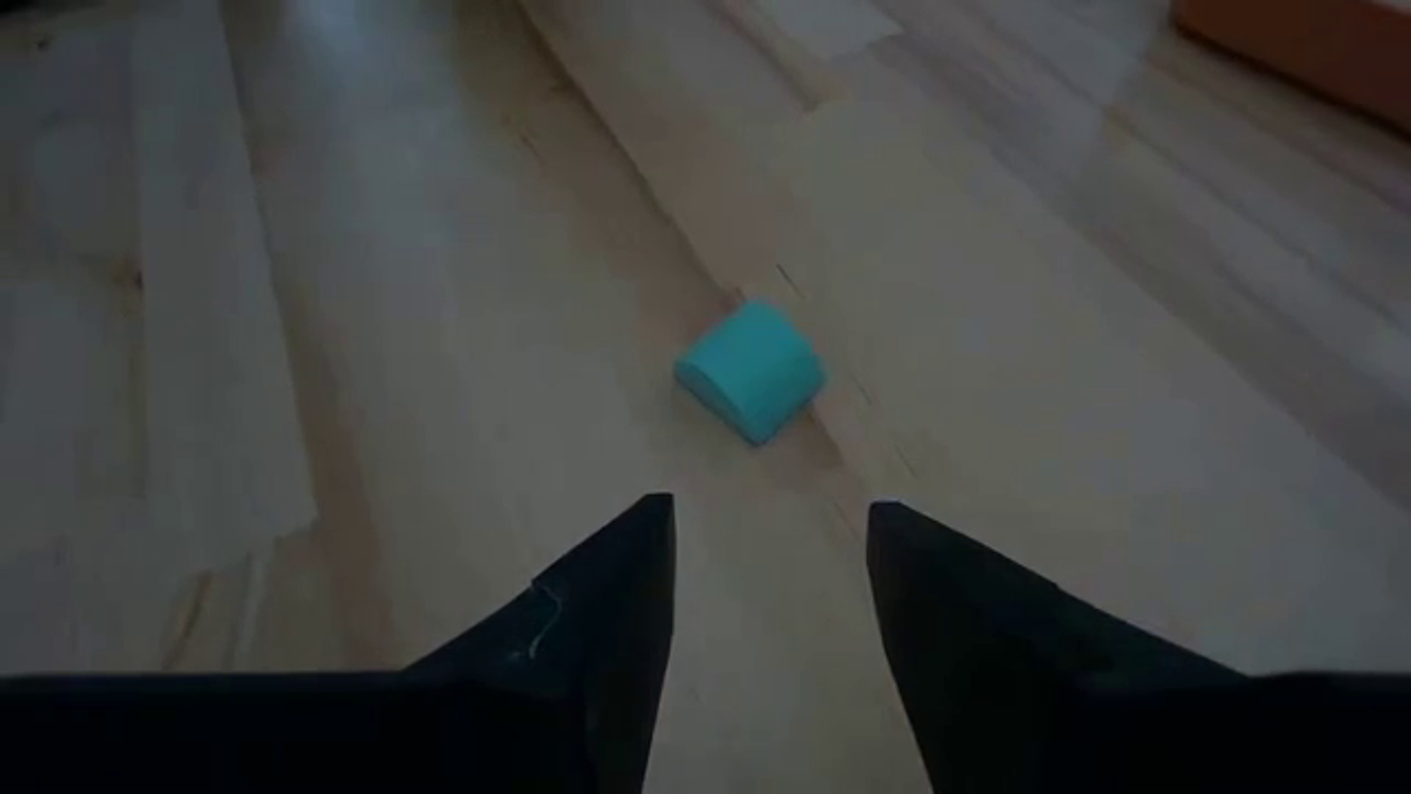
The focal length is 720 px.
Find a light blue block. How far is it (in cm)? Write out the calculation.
Location: (750, 369)
Endpoints: (712, 330), (796, 414)
Size in the image = sqrt((796 - 712)^2 + (414 - 330)^2) = 119 px
Physical size: about 3.4 cm
Distance from the camera = focal length * physical size / size in the image = 720 * 3.4 / 119 = 20.6 cm
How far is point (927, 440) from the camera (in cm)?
20.0
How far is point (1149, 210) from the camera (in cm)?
23.7
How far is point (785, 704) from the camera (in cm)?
16.7
